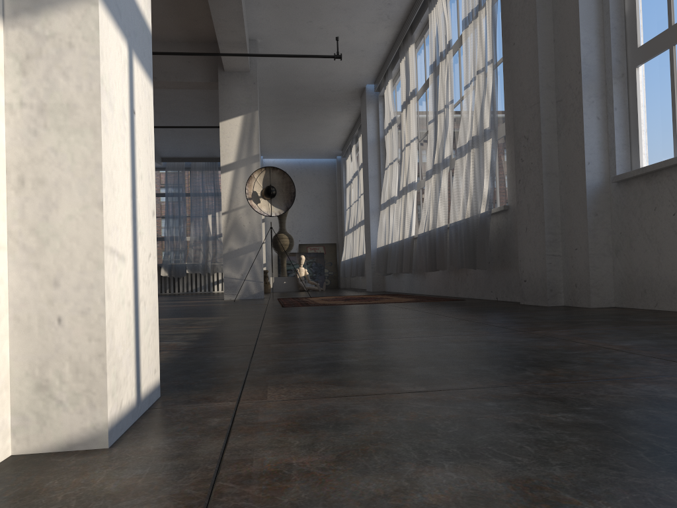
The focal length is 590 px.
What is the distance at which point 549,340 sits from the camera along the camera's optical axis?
2.10m

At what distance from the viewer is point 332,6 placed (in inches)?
314

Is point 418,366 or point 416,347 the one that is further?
point 416,347

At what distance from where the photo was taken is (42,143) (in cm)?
87

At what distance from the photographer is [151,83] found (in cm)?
127

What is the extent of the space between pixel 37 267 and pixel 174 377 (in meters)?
0.72

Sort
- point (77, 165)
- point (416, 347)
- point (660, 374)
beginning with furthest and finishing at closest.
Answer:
1. point (416, 347)
2. point (660, 374)
3. point (77, 165)

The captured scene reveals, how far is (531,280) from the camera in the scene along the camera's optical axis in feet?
14.8

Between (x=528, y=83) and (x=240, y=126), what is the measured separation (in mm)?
5484

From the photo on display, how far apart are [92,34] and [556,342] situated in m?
1.67

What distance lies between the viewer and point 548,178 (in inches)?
169

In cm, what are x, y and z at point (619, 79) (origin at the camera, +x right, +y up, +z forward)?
(171, 125, 390)

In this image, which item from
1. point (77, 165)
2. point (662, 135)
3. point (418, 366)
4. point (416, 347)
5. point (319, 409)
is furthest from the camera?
point (662, 135)

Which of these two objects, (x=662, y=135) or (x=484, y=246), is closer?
(x=662, y=135)

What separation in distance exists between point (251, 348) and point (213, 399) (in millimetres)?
947

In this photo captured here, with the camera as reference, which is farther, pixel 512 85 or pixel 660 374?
pixel 512 85

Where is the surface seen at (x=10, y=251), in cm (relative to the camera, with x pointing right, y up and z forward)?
(-52, 2, 86)

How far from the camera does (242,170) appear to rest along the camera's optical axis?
350 inches

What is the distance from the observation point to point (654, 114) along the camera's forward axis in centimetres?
365

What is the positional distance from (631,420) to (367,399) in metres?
0.48

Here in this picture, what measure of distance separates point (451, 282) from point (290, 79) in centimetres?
576

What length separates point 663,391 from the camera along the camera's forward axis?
45.5 inches

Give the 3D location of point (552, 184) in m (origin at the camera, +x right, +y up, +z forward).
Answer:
(1.39, 0.60, 4.29)
